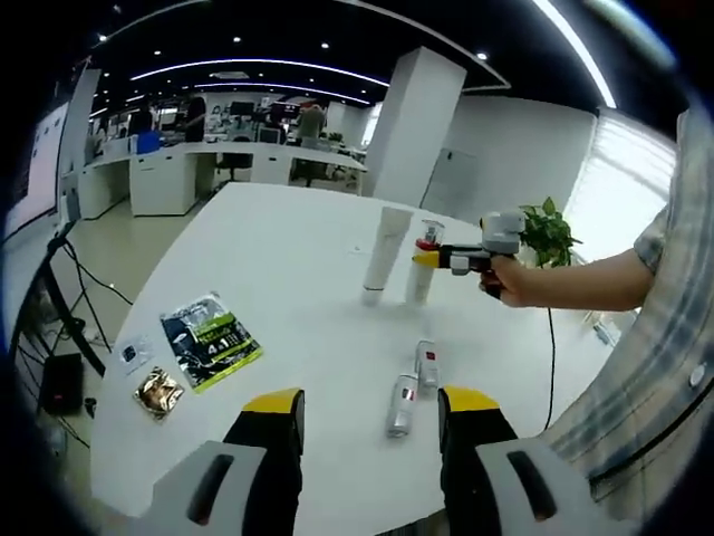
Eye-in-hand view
Kindly provide the distance between the spot at (212,296) and the spot at (362,130). (Unit: cm) Round it.
=> Around 627 centimetres.
How much greater is the camera distance to the spot at (279,168) than to the spot at (562,241)? (Unit: cm) Round it.
=> Around 121 centimetres.
How far does the spot at (362,130) lie from the point of view of this shot? (Unit: cm) Round it.
=> Around 518 centimetres.
What is the depth value of the spot at (359,304)? (Unit: cm) Round it.
=> Around 44 centimetres.
Give me the range from the camera to the spot at (212,296). (Unit: cm) Round it.
=> Around 34 centimetres.
Tell me how far it is between the spot at (279,168) and the spot at (359,304). (Unit: cm) Round it.
=> Around 209 centimetres.
The spot at (399,191) is how far from the camera? (Unit: cm) Round it.
=> Around 279 centimetres.
depth from camera for the spot at (445,122)
(Unit: cm) Round it.
=> Around 229 centimetres.
